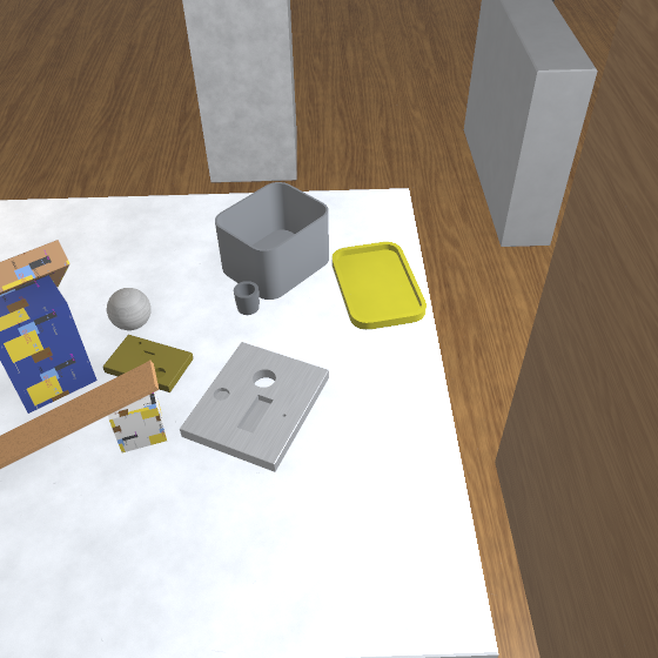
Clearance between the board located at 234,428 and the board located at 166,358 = 5 cm
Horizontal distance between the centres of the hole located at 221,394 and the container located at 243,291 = 17 cm
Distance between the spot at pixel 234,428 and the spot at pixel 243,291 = 23 cm
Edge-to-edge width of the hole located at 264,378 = 3 cm
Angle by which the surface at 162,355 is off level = 0 deg
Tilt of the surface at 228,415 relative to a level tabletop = 0 deg
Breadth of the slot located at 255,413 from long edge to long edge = 2 cm
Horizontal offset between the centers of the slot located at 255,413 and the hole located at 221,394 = 5 cm
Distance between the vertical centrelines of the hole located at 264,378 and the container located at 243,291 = 14 cm
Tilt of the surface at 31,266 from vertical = 44 deg
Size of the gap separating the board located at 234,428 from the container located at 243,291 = 6 cm
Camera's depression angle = 46 deg
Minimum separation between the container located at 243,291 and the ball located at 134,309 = 11 cm
